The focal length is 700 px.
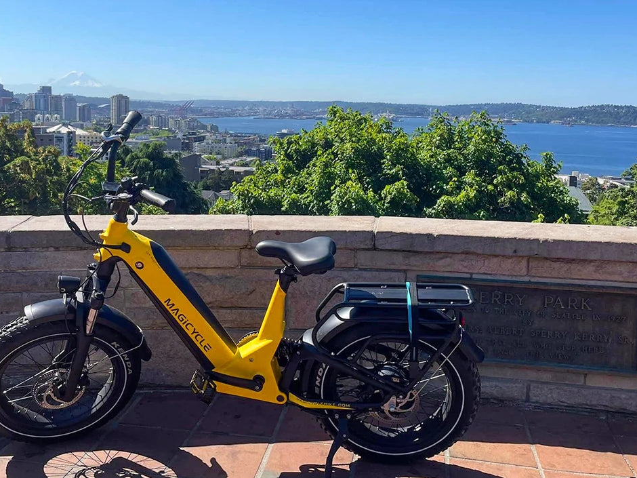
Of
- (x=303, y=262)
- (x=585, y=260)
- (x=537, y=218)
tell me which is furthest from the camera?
(x=537, y=218)

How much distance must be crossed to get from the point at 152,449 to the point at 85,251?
116 cm

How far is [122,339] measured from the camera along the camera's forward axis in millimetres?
3267

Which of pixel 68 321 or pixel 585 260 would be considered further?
pixel 585 260

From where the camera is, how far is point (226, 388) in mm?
3215

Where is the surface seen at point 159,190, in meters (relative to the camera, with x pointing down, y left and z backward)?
(-2.88, 9.49, -41.32)

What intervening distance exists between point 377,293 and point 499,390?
1237mm

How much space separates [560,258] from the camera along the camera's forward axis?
371 centimetres

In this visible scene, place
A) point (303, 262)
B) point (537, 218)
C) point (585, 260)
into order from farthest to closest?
point (537, 218), point (585, 260), point (303, 262)

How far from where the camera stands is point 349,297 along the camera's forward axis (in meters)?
3.02

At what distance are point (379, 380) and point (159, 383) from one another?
150 centimetres

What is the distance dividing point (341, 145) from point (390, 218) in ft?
56.1

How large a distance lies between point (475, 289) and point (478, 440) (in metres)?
0.80

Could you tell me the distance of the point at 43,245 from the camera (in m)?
3.72

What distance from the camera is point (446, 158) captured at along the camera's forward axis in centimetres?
2146

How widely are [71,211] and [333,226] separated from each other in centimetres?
2246

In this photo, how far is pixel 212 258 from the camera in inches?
151

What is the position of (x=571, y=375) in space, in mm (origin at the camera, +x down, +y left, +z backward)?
(737, -1360, -3839)

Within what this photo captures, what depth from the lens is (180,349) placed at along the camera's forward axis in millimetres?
3945

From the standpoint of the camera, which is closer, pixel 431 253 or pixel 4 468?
pixel 4 468

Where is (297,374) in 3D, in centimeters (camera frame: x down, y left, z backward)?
(62, 10, -318)

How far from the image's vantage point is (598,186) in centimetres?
7115

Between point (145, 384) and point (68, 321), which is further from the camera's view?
point (145, 384)
